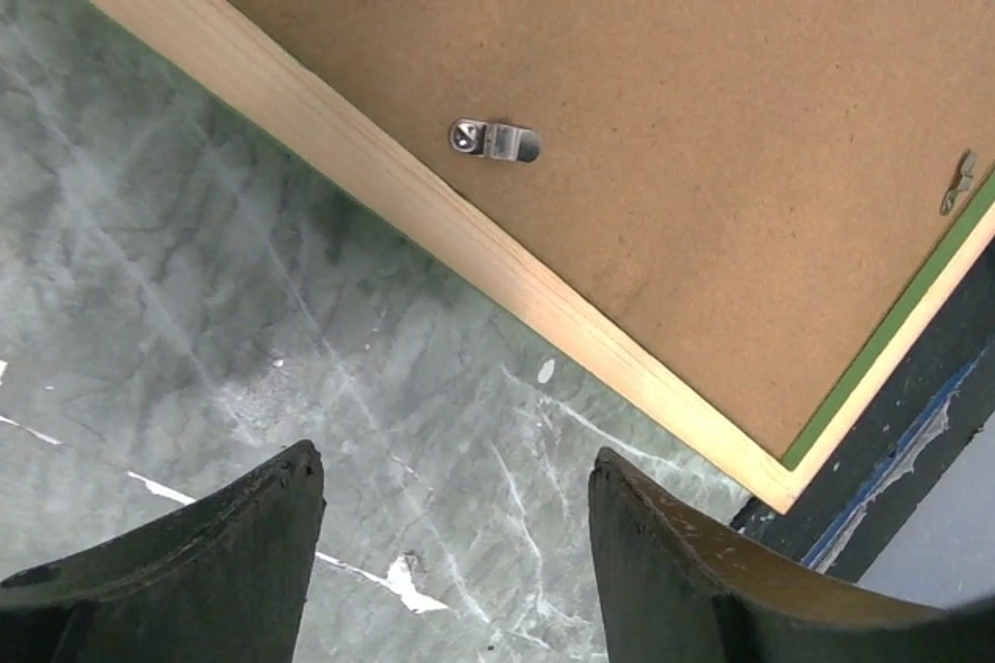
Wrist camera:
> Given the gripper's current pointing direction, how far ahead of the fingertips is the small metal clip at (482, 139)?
about 61 mm
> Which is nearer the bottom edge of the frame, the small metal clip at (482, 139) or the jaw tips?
the jaw tips
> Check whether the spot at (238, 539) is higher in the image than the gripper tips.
nope
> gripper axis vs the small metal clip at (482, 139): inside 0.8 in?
nope
